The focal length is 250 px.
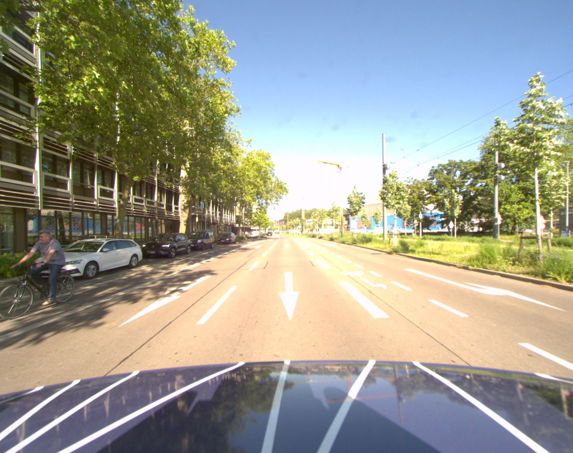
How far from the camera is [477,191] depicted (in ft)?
138

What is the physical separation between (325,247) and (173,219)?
2591 centimetres

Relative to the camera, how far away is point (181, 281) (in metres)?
9.04

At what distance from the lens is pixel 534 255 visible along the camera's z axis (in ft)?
26.1

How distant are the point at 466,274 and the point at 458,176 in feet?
181

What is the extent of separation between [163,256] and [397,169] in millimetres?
16678

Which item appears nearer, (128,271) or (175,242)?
(128,271)

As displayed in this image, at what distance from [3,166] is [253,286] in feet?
56.0

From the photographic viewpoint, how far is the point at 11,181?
14.8 m

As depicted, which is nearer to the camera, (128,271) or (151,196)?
(128,271)

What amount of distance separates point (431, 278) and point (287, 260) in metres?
7.96

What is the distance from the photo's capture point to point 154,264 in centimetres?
1426

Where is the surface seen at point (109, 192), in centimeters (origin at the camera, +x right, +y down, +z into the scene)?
(-1746, -328, 2503)

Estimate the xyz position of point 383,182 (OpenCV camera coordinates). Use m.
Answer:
(8.56, -3.84, 22.25)

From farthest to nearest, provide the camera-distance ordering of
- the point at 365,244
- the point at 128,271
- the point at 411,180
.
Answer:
the point at 411,180
the point at 365,244
the point at 128,271

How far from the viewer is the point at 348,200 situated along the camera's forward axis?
2822 centimetres

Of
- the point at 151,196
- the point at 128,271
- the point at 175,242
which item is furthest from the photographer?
the point at 151,196

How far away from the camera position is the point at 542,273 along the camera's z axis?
6.63 m

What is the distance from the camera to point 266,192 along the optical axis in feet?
147

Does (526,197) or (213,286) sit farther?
(526,197)

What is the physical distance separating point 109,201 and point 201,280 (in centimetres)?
2128

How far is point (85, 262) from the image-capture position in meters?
9.22

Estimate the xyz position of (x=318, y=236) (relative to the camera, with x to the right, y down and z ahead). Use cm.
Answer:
(637, 202, 5090)
